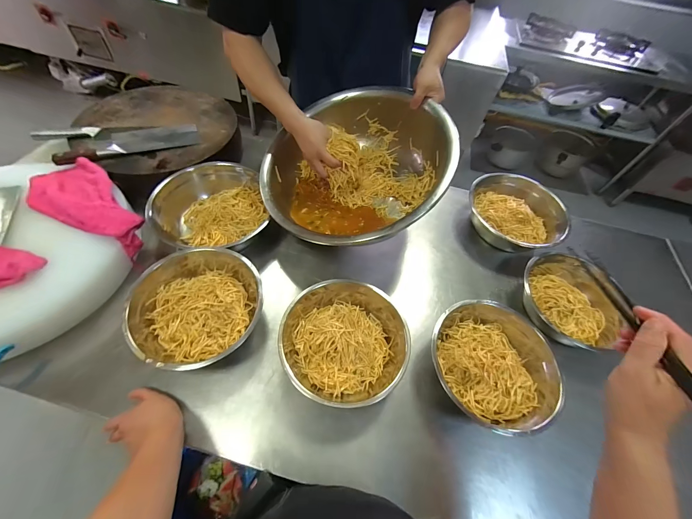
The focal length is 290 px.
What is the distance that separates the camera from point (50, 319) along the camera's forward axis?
54.1 cm

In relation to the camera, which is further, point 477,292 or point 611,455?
point 477,292

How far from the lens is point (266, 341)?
57.9 cm

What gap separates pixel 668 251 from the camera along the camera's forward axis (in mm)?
802

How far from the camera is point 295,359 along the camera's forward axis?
54.5 cm

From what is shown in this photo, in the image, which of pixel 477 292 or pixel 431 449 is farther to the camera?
pixel 477 292

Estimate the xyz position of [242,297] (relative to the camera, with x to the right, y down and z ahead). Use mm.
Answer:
(-214, 79, 603)

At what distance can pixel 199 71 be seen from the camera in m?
1.821

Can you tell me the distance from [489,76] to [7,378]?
1.918m

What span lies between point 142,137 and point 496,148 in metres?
2.142

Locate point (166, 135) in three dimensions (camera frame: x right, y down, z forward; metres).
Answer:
(-0.469, -0.323, 0.764)

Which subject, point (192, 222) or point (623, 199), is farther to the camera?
point (623, 199)

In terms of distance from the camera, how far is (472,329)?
1.944ft

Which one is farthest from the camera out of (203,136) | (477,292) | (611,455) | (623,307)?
(203,136)

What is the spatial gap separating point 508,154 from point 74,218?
2.386m

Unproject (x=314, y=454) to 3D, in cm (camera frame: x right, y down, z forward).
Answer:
(-5.3, 32.8, 49.2)

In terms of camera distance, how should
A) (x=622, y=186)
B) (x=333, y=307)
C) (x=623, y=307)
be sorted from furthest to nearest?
(x=622, y=186)
(x=333, y=307)
(x=623, y=307)

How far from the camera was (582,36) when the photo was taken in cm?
155.9

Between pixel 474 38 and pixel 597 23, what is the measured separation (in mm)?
716

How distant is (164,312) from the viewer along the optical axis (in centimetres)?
56.1

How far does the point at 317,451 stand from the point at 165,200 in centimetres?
60.3

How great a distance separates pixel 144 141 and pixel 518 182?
3.265 ft

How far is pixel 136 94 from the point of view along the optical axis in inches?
34.99
